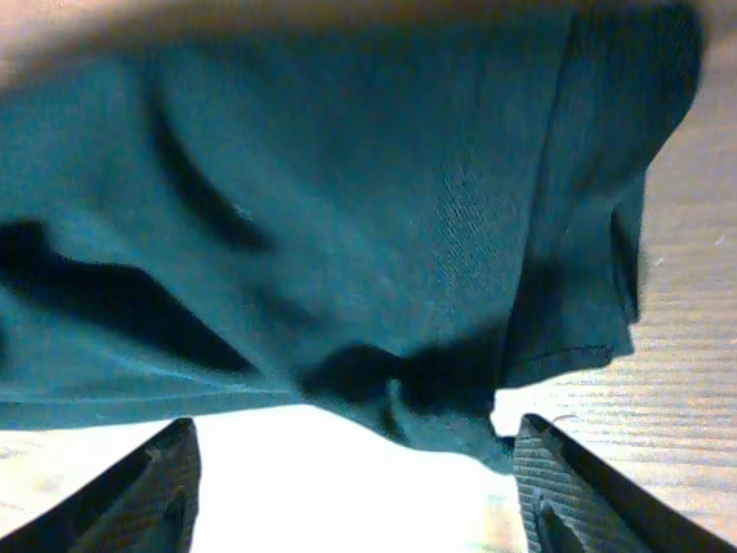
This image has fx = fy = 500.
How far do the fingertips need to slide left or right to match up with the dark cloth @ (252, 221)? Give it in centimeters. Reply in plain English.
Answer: My estimate is 2.8 centimeters left.
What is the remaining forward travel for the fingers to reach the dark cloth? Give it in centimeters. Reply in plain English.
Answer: That'd be 5.6 centimeters.
